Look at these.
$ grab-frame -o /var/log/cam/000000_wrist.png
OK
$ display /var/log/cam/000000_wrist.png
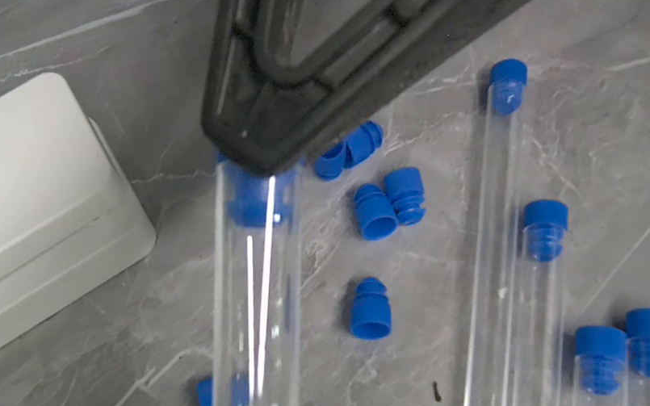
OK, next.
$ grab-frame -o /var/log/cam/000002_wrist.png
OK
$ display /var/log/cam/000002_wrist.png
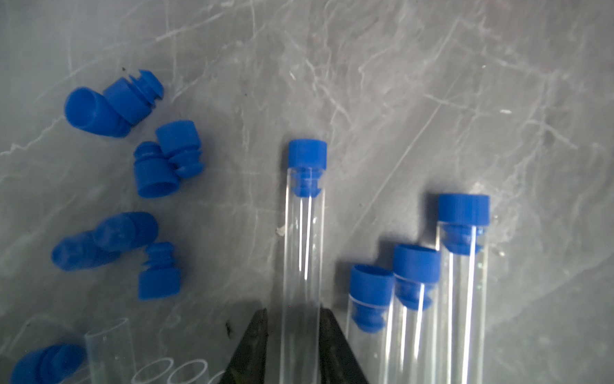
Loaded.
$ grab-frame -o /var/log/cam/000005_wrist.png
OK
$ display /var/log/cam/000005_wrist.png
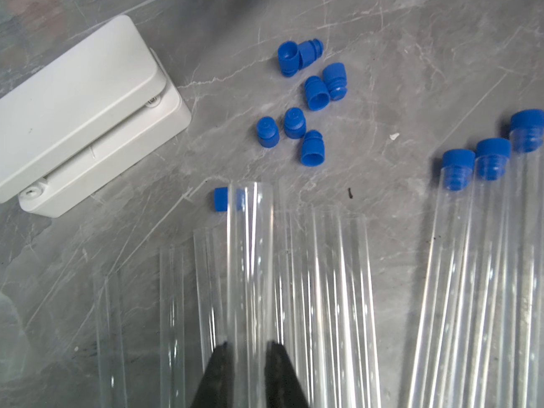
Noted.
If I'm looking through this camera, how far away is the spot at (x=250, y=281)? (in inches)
Around 7.1 in
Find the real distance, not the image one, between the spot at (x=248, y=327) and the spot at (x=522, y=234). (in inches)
Around 6.5 in
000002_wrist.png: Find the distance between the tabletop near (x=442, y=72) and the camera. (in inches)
Around 3.8 in
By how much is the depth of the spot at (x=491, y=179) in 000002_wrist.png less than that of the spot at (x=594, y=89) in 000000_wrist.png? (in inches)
6.5 in
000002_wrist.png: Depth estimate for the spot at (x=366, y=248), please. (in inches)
Around 3.8 in
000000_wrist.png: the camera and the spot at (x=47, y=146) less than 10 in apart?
Yes
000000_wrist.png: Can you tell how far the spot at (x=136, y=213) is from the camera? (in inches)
Around 8.5 in
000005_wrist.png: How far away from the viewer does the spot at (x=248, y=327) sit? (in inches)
Around 6.8 in
